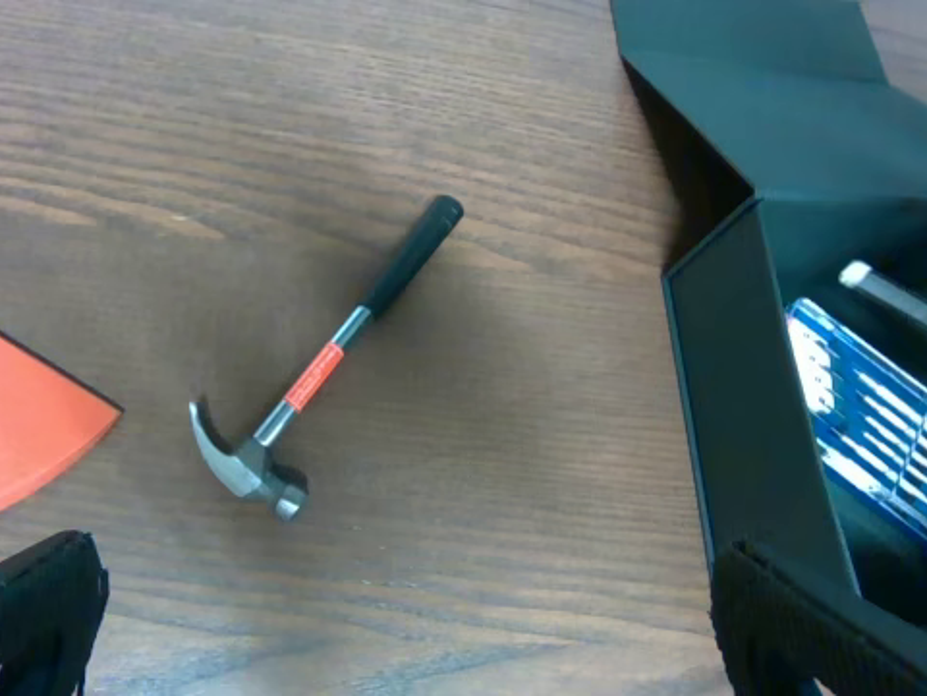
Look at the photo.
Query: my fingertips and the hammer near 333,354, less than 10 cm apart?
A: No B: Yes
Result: A
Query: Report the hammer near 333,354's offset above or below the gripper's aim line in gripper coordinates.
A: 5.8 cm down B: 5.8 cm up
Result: A
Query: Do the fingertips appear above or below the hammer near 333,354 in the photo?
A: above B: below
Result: B
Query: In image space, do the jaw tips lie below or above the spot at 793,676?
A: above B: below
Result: A
